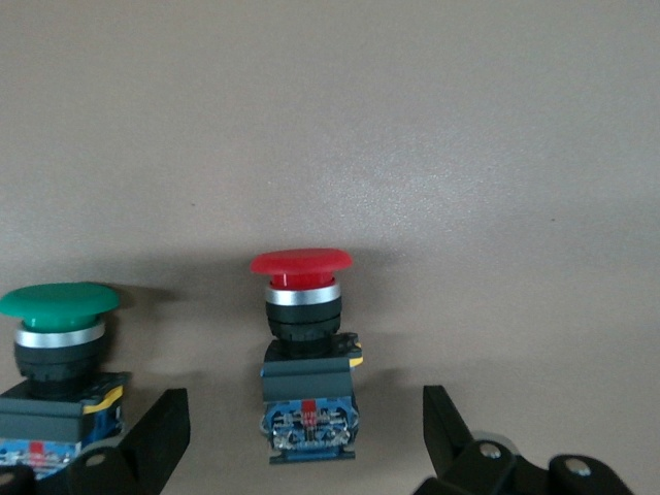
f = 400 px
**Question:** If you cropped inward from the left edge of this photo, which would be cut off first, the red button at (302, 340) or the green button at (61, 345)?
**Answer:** the green button

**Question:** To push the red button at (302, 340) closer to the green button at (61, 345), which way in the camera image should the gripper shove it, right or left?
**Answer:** left

